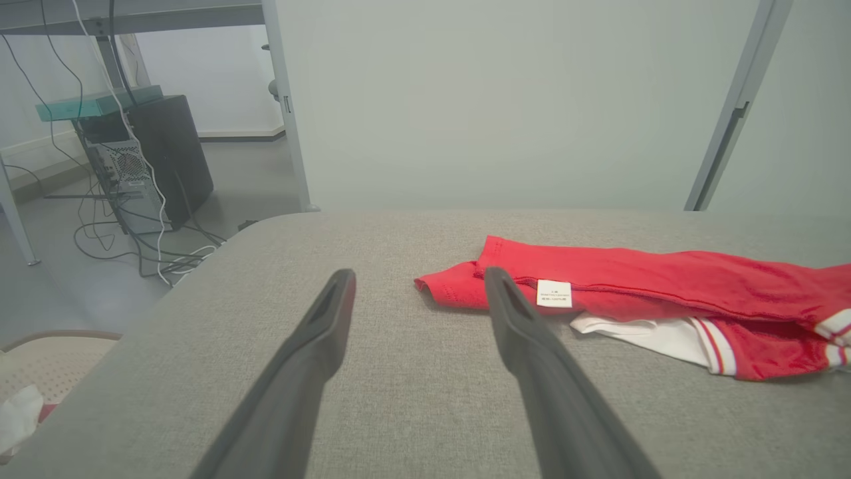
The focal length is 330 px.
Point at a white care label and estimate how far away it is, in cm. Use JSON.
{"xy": [554, 290], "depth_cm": 27.1}
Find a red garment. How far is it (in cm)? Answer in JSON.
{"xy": [772, 307], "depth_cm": 25.5}
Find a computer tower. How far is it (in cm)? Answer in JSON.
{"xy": [161, 117], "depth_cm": 122.7}
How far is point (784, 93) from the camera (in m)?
0.674
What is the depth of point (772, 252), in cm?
38.0
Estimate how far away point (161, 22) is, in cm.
97.1
